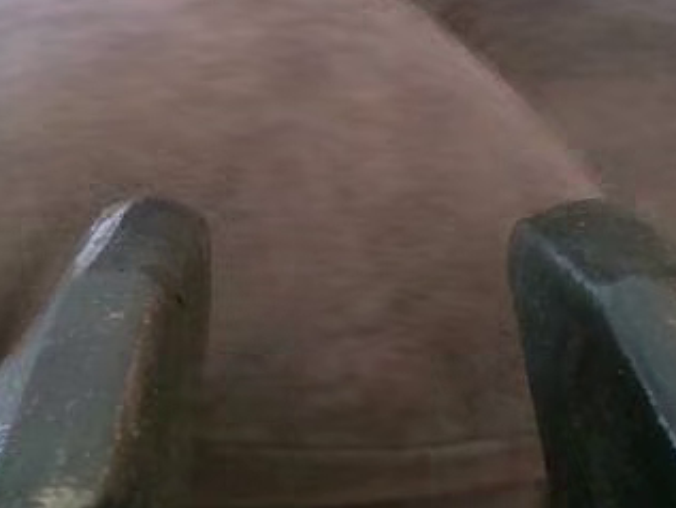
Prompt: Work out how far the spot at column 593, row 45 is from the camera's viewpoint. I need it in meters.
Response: 0.496 m.

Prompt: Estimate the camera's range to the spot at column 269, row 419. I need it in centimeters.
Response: 20.4 cm.

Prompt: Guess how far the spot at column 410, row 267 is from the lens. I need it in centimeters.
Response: 21.0 cm.

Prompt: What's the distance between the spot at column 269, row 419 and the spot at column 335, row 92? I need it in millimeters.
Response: 87 mm.

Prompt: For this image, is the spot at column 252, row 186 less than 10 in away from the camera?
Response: Yes.

